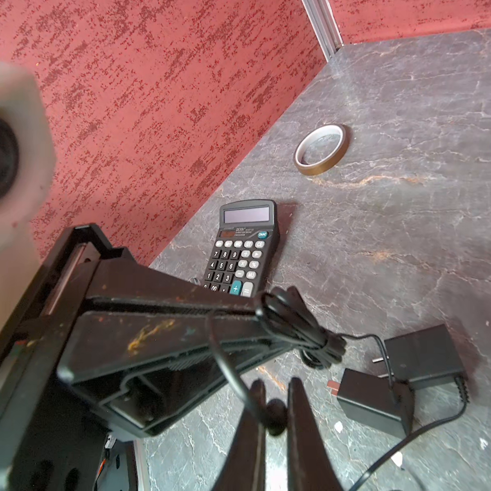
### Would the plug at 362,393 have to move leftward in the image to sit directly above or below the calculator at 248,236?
Yes

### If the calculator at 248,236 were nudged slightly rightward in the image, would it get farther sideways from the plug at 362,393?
No

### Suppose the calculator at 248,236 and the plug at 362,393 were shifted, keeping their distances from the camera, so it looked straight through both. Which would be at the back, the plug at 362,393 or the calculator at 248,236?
The calculator

